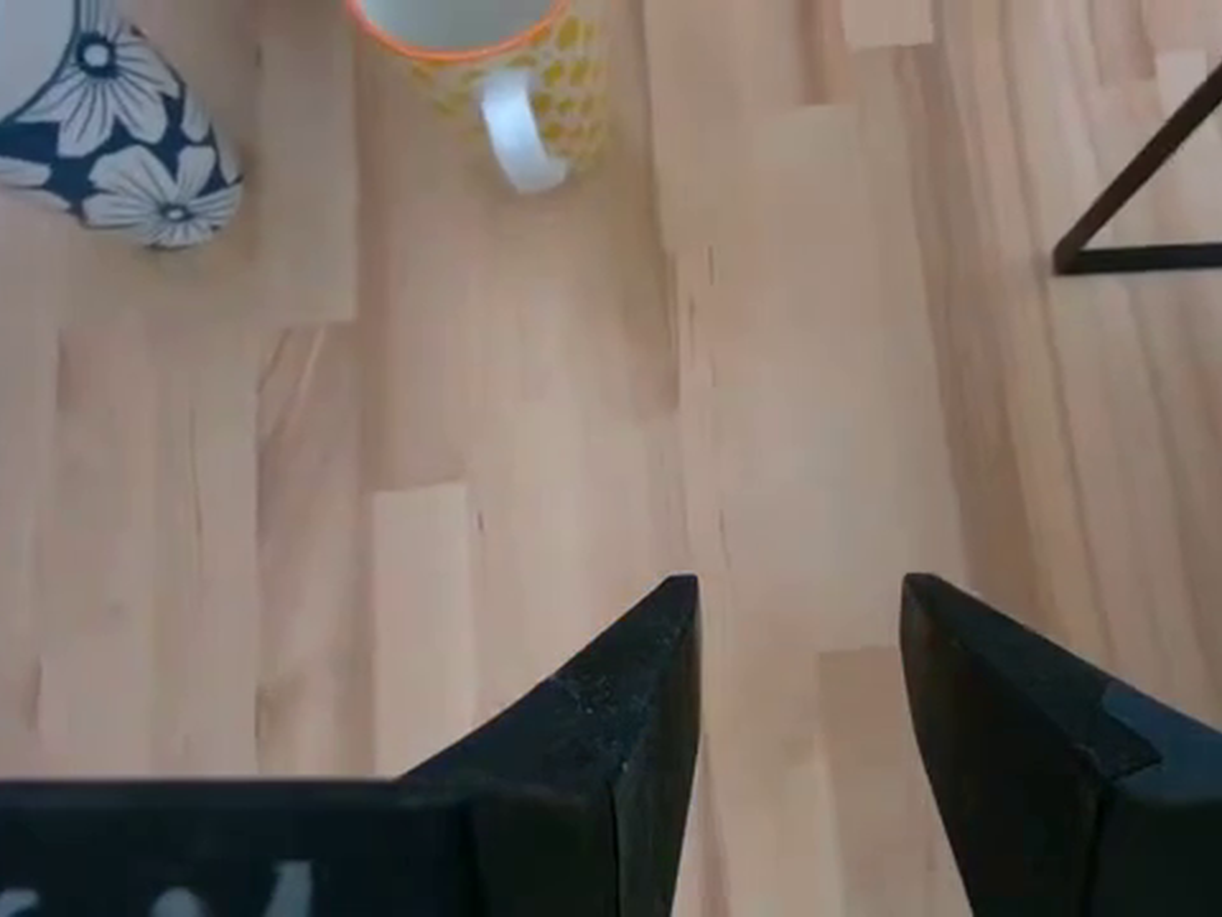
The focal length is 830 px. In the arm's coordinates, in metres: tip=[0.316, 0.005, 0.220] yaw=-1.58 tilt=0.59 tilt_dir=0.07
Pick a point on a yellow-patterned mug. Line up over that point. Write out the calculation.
Yellow-patterned mug: at (502, 59)
Where the gripper would land: (784, 638)
Gap right in the picture ≈ -0.093 m
Gap up in the picture ≈ 0.186 m
Picture right, in the arm's axes = (cos(yaw), sin(yaw)) = (cos(-1.58), sin(-1.58)) = (-0.009, -1.000)
Picture up, in the arm's axes = (-sin(yaw), cos(yaw)) = (1.000, -0.009)
Move = gap right × picture right + gap up × picture up = -0.093 × (-0.009, -1.000) + 0.186 × (1.000, -0.009) = (0.187, 0.091) m
New position = tip + move = (0.316, 0.005) + (0.187, 0.091) = (0.503, 0.096) m
Length of the move = √(0.187² + 0.091²) = 0.208 m
Lined up to begin with (within 0.02 m)? 0.208 ≥ 0.02, so no
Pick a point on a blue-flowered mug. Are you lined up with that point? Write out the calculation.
Blue-flowered mug: at (67, 118)
Where the gripper would land: (784, 638)
Gap right in the picture ≈ -0.249 m
Gap up in the picture ≈ 0.174 m
Picture right, in the arm's axes = (cos(yaw), sin(yaw)) = (cos(-1.58), sin(-1.58)) = (-0.009, -1.000)
Picture up, in the arm's axes = (-sin(yaw), cos(yaw)) = (1.000, -0.009)
Move = gap right × picture right + gap up × picture up = -0.249 × (-0.009, -1.000) + 0.174 × (1.000, -0.009) = (0.176, 0.247) m
New position = tip + move = (0.316, 0.005) + (0.176, 0.247) = (0.492, 0.252) m
Length of the move = √(0.176² + 0.247²) = 0.303 m
Lined up (within 0.02 m)? 0.303 ≥ 0.02, so no
